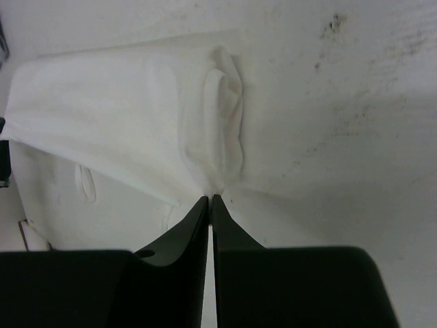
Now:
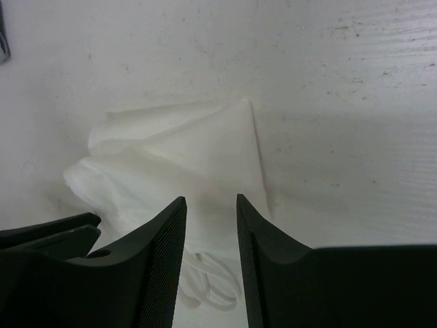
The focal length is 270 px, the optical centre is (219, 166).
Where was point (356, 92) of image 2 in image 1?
[184, 26]
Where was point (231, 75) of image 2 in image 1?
[119, 33]
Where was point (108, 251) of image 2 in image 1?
on the gripper
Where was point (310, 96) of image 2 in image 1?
[161, 37]
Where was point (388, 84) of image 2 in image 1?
[199, 13]
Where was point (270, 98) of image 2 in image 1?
[141, 45]
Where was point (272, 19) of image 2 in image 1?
out of view
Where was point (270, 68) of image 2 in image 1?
[137, 20]
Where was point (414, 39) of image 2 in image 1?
out of view
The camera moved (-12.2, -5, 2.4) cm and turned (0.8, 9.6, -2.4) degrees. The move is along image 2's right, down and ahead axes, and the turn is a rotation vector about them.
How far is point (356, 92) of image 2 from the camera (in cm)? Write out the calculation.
Match in image 1: (184, 26)
Lens distortion: small
Corrected for the turn = (184, 26) rotated by (-0.8, -9.6, 2.4) degrees = (143, 24)
Shift in x = 143 - 356 = -213 px
Pixels from centre = 143 - 219 = -76 px
Depth = (focal length * move right - pixels from centre * move ahead) / shift = (270 * (-12.2) - (-76) * 2.4) / (-213) = (-3294 - (-182.4)) / (-213) = -3111.6 / (-213) = 14.6 cm
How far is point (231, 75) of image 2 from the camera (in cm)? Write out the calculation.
Match in image 1: (119, 33)
Lens distortion: small
Corrected for the turn = (119, 33) rotated by (-0.8, -9.6, 2.4) degrees = (71, 22)
Shift in x = 71 - 231 = -160 px
Pixels from centre = 71 - 219 = -148 px
Depth = (focal length * move right - pixels from centre * move ahead) / shift = (270 * (-12.2) - (-148) * 2.4) / (-160) = (-3294 - (-355.2)) / (-160) = -2938.8 / (-160) = 18.4 cm
